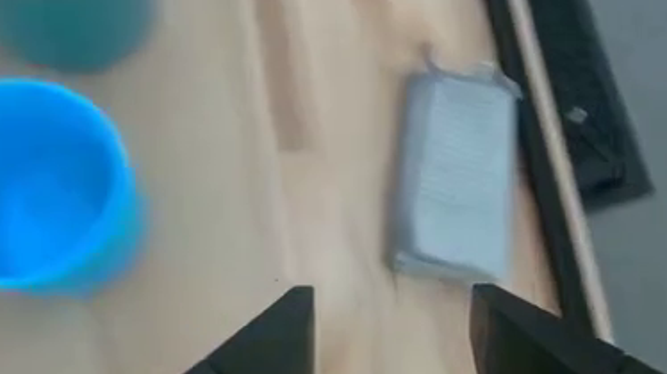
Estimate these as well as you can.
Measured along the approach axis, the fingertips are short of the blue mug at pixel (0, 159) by 15.4 cm.
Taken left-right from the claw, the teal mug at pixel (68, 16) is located 14.4 cm to the left.
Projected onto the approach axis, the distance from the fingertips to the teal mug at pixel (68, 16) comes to 20.3 cm.
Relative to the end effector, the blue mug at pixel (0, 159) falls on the left.
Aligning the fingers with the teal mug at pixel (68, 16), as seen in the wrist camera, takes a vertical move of 4.3 cm up.
